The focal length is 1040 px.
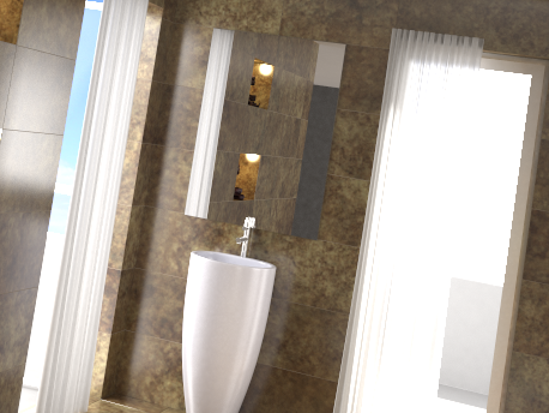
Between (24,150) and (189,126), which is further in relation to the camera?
(189,126)

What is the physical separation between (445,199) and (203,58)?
154 cm

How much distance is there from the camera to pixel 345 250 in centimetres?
573

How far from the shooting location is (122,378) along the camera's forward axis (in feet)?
19.9

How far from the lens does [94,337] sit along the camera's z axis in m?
5.47

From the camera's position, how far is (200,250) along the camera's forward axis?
233 inches

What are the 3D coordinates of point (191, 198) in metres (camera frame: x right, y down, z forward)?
(-0.47, -0.05, 5.93)

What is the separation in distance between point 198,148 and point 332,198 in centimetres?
81

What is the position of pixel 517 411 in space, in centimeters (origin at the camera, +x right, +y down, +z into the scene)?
(118, 99, 554)

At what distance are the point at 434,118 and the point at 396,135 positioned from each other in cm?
22

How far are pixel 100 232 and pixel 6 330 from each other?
0.86 m

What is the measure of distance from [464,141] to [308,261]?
41.3 inches

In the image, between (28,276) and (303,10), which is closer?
(28,276)

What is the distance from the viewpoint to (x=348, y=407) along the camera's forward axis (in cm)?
570

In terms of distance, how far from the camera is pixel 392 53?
5.60 metres

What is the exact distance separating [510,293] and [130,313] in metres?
2.07

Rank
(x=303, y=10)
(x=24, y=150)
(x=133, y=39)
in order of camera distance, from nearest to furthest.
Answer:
(x=24, y=150) < (x=133, y=39) < (x=303, y=10)

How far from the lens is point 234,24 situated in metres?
5.85

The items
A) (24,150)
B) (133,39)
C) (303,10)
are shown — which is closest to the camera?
(24,150)

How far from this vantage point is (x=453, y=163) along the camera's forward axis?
5.57 m

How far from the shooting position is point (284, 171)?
5789mm

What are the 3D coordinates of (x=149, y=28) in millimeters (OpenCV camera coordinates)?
(-702, -1001, 5763)

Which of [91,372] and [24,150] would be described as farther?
[91,372]
